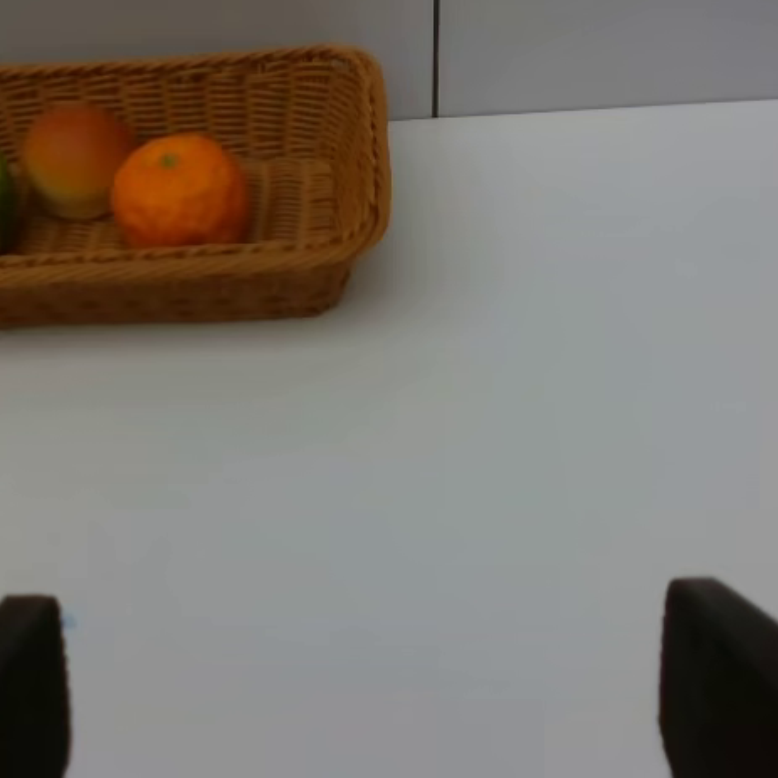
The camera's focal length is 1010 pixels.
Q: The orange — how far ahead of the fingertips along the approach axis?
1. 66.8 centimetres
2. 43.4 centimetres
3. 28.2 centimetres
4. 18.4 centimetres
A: 2. 43.4 centimetres
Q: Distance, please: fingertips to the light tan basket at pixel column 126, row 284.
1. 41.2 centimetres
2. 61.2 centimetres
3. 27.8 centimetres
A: 1. 41.2 centimetres
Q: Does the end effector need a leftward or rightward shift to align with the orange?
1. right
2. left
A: 2. left
